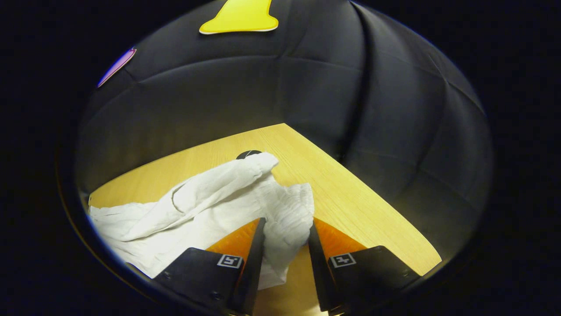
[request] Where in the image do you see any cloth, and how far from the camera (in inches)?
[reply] 184,210, 6 inches
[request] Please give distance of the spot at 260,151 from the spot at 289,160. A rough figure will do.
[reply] roughly 3 inches
